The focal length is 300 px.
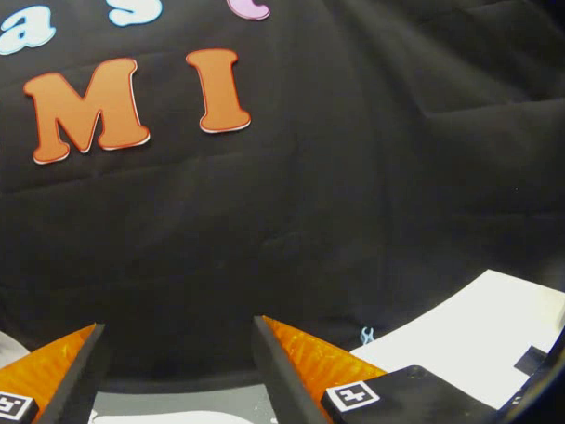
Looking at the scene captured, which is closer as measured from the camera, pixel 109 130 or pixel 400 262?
pixel 109 130

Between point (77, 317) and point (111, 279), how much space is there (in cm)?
24.2

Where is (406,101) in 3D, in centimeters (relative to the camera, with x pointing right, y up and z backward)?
(48.1, 42.7, -96.9)

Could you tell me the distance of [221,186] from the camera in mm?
914

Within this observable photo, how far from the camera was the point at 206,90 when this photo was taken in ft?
2.81

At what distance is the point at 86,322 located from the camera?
846 mm

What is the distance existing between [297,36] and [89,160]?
87.8 cm

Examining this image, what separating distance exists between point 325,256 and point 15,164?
110.7cm

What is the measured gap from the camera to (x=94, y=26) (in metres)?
0.68

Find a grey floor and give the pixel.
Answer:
(178, 398)

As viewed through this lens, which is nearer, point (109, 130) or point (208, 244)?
point (109, 130)

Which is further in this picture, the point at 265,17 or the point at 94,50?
the point at 265,17

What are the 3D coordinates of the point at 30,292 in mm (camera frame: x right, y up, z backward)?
(-848, -346, -758)

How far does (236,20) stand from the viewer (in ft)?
2.83

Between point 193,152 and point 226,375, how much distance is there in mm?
1001

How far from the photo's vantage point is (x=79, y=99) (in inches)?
27.79

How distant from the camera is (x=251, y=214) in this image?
96.2 centimetres

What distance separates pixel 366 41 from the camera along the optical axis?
97.0cm

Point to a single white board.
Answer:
(480, 333)
